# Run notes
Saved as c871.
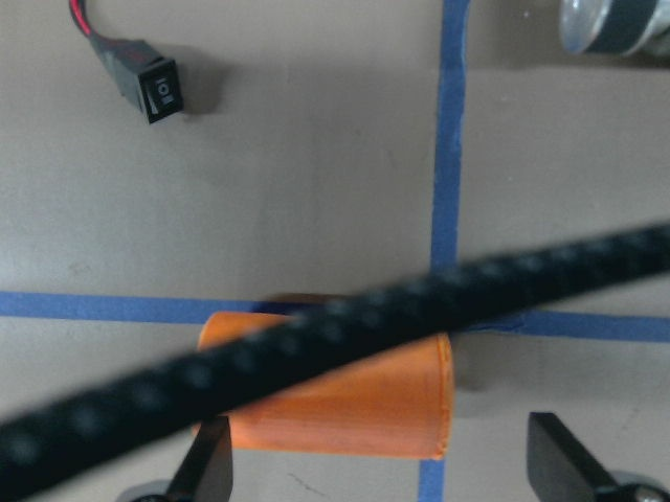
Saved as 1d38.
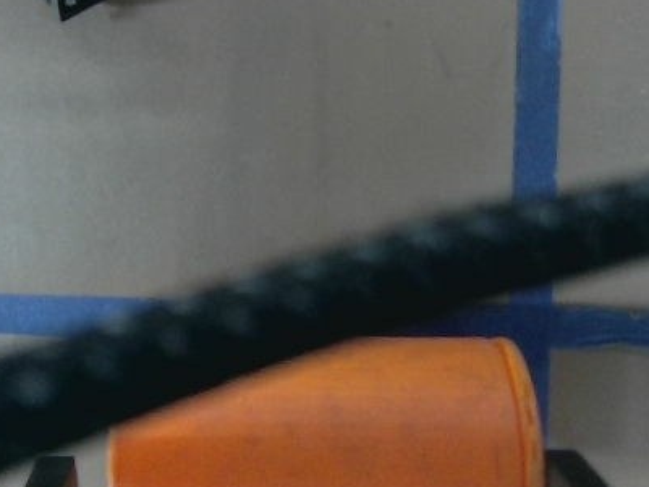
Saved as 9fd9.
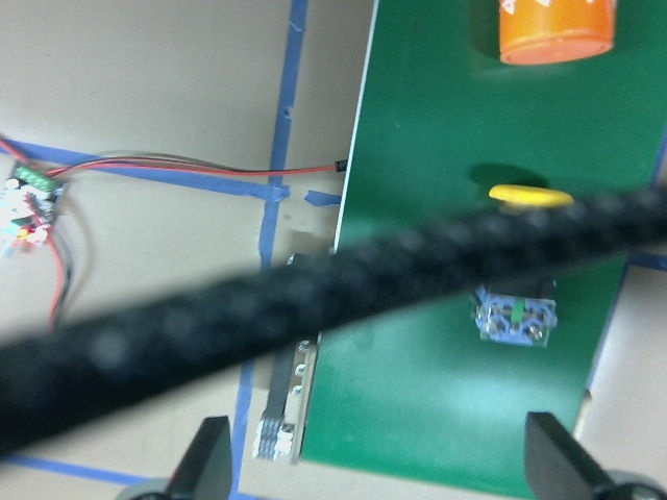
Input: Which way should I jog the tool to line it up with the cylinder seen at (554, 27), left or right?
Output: right
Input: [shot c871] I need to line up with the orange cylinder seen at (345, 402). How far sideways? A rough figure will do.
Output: left: 1 centimetre
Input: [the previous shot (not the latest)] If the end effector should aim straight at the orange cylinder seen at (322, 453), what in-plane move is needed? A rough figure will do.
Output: right: 0 centimetres, then up: 1 centimetre
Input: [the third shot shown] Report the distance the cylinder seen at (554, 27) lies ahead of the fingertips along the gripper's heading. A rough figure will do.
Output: 6 centimetres
